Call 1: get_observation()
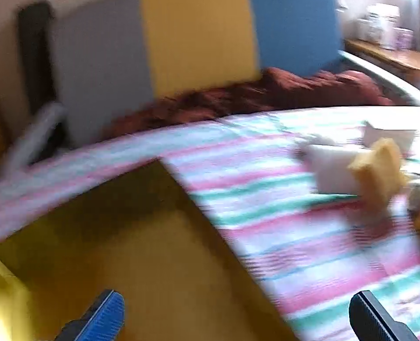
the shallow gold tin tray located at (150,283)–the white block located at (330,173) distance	0.232 m.
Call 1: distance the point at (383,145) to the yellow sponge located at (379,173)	0.038 m.
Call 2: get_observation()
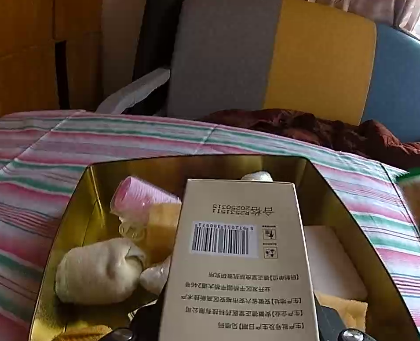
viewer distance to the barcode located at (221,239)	0.097 m.
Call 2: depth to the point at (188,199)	0.112 m.
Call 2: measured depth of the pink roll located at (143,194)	0.244 m.
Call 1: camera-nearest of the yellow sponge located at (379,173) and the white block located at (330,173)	The yellow sponge.
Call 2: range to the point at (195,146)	0.449 m.
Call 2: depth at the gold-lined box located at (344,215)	0.248 m.
